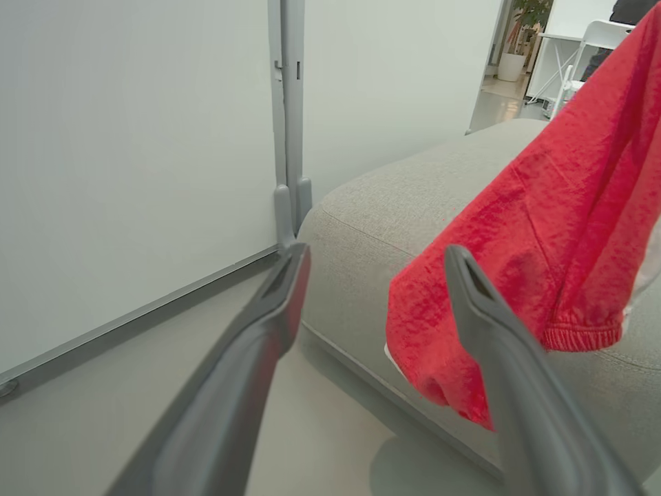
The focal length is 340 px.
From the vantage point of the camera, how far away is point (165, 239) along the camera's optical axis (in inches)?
26.01

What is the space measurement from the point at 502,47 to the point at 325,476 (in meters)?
5.11

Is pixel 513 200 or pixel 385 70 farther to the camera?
pixel 385 70

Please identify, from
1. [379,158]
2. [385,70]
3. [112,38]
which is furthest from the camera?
[379,158]

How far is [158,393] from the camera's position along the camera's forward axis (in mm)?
618

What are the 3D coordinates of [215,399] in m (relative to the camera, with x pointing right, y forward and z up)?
(-0.021, 0.065, -0.028)

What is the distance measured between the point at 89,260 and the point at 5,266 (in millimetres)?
103

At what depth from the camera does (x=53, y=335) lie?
58.8cm

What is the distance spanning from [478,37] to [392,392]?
126.9cm

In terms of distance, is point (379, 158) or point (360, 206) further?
point (379, 158)

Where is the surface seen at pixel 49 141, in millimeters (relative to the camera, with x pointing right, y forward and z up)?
(-382, 475, 145)

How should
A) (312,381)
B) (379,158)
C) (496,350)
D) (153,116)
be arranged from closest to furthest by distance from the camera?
(496,350) → (153,116) → (312,381) → (379,158)

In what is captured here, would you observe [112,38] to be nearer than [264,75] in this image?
Yes

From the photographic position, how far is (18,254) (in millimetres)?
506

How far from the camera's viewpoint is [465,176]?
1.879 ft

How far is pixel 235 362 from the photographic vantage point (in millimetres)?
71

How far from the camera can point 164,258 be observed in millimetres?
675

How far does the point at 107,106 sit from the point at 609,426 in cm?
74.9

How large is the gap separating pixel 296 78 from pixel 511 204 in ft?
2.06

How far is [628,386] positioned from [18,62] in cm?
78.2

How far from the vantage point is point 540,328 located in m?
0.21

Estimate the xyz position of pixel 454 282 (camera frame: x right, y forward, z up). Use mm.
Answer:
(36, 93, -10)

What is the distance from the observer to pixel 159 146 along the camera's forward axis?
579 mm
